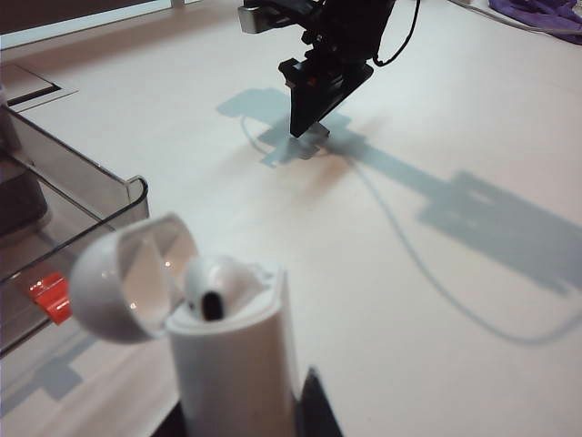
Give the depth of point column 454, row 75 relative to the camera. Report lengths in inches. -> 25.1
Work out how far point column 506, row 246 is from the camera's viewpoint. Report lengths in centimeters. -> 35.5
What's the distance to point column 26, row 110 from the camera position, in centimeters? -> 43.1
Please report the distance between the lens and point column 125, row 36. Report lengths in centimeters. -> 60.3
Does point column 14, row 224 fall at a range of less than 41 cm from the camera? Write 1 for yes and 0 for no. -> 1
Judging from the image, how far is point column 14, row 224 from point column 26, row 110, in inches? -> 7.8
